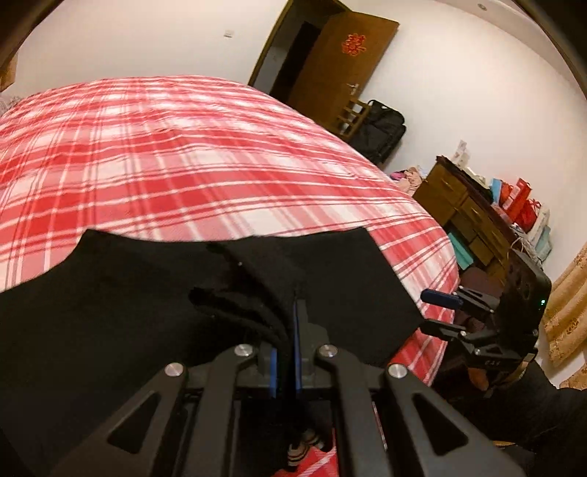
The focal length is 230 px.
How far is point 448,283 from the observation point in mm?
414

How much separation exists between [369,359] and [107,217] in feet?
1.01

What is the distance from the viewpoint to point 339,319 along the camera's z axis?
206 mm

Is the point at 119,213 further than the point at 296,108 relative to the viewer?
No

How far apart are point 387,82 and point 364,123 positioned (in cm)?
57.6

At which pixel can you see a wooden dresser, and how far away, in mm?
(462, 209), 1173 mm

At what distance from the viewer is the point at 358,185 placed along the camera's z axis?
0.50 m

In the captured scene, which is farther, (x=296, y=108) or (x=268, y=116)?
(x=296, y=108)

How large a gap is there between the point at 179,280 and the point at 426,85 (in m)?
2.43

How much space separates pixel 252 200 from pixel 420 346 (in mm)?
309

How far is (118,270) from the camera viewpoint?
0.464 ft

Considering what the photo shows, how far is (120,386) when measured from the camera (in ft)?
0.31

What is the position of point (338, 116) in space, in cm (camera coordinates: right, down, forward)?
(56.6, -146.6, 210.6)

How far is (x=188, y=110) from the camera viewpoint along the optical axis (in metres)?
0.46

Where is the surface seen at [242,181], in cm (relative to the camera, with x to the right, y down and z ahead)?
(-6.5, -10.1, 31.4)

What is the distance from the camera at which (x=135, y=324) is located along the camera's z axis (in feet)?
0.41

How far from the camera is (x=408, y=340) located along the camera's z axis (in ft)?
0.81
